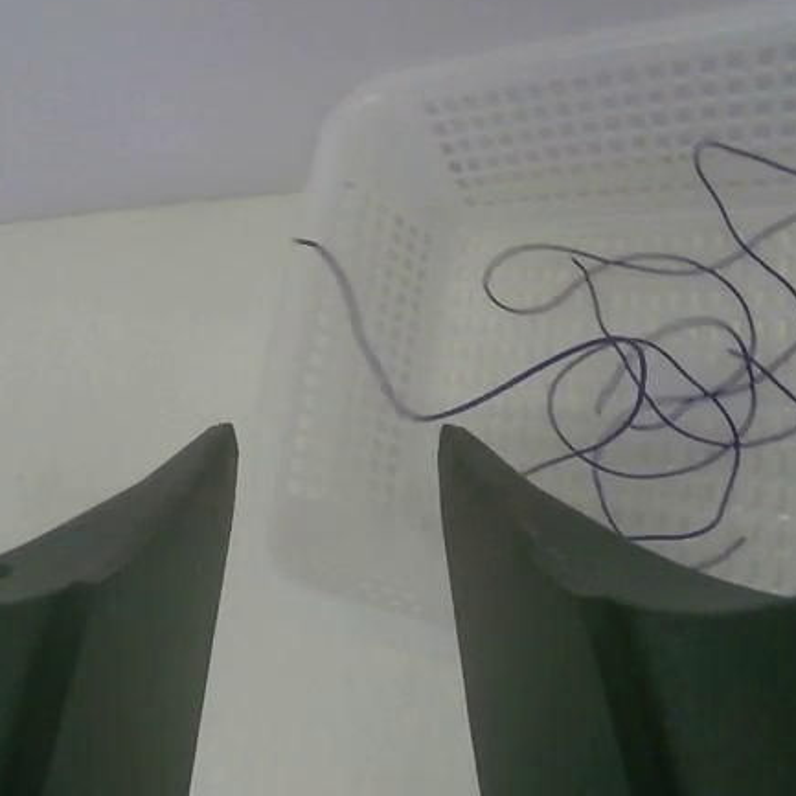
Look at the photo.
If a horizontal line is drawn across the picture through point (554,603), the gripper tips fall above it.
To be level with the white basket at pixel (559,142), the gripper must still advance 9.5 in.
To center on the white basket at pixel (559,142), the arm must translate right.
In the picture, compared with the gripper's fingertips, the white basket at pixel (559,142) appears higher.
